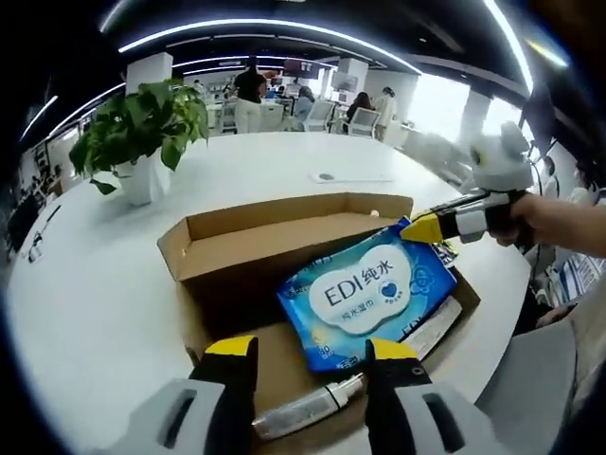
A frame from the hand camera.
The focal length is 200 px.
The distance between the camera and the open shoe box at (284, 248) comes out to 19.3 centimeters.
The depth of the point at (249, 207) is 30.2 centimeters.
Of the point at (294, 324) and the point at (189, 334), the shallower in depth is the point at (189, 334).
The distance between the camera and the slim tube at (308, 408) comes out to 13.5 centimeters.
As the crow flies, the open shoe box at (284, 248) to the slim tube at (308, 408) is 15.4 centimeters.
The direct distance between the point at (342, 210) and the point at (294, 324) works out to 26.3 centimeters.
From the lens, the point at (342, 210) is about 38.5 centimeters away.
Of the point at (309, 212) and the point at (257, 98), the camera is farther from the point at (257, 98).
